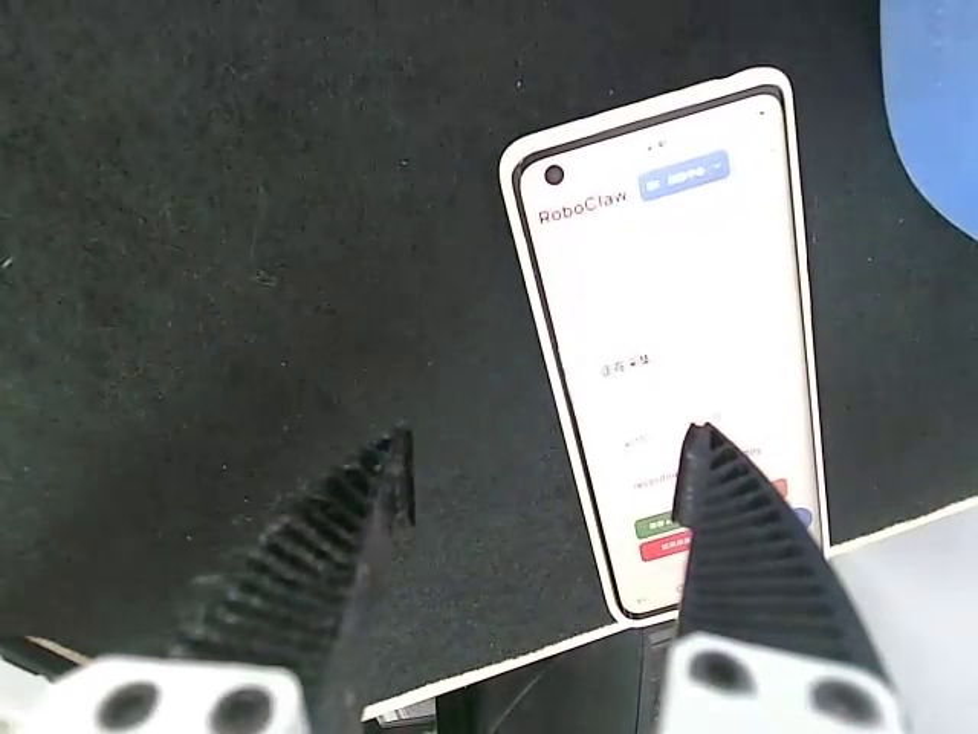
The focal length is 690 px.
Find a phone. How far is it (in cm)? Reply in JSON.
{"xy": [674, 352], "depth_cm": 19.2}
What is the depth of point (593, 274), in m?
0.18
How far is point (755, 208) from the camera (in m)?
0.18
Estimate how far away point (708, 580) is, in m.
0.09
